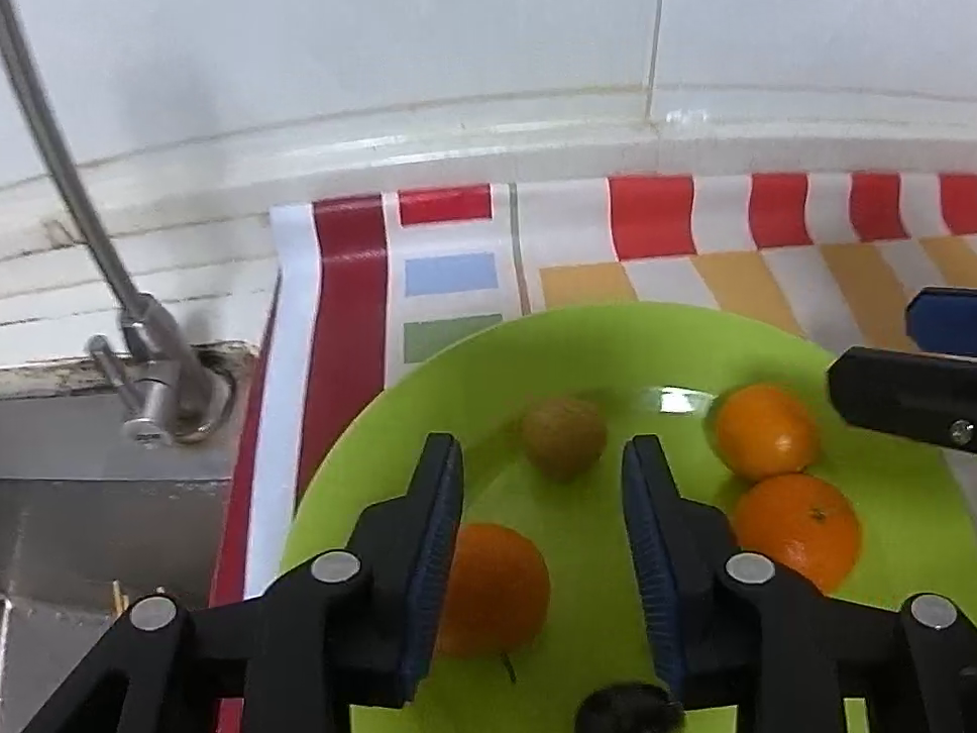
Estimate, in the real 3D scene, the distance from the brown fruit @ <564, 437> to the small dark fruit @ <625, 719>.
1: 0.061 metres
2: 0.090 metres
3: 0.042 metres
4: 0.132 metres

2

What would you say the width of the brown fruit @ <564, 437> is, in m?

0.028 metres.

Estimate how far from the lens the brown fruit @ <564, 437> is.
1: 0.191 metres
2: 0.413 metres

1

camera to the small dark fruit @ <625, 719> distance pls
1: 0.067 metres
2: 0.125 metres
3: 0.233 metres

2

